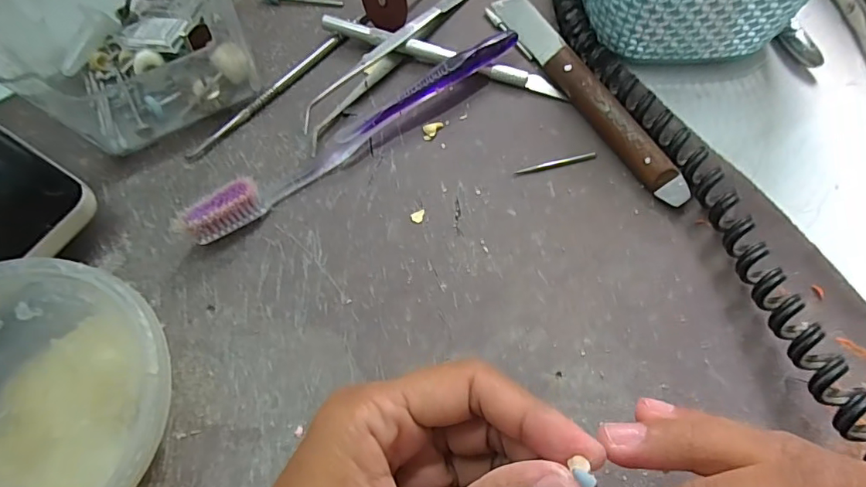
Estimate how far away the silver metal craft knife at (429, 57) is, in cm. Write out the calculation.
Edges: (322, 22), (557, 90)
Real size across the line of sight ~ 13.1 cm
Apparent size = sqrt((557 - 322)**2 + (90 - 22)**2) = 245 px
Focal length ~ 490 px
Depth = focal length * real size / apparent size = 490 * 13.1 / 245 = 26.2 cm
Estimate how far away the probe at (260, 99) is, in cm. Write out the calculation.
Edges: (188, 162), (340, 37)
Real size across the line of sight ~ 10.4 cm
Apparent size = sqrt((340 - 188)**2 + (162 - 37)**2) = 197 px
Depth = focal length * real size / apparent size = 490 * 10.4 / 197 = 25.9 cm
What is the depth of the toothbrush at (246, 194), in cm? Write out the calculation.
Edges: (183, 231), (518, 40)
Real size across the line of sight ~ 18.8 cm
Apparent size = sqrt((518 - 183)**2 + (231 - 40)**2) = 386 px
Depth = focal length * real size / apparent size = 490 * 18.8 / 386 = 23.9 cm
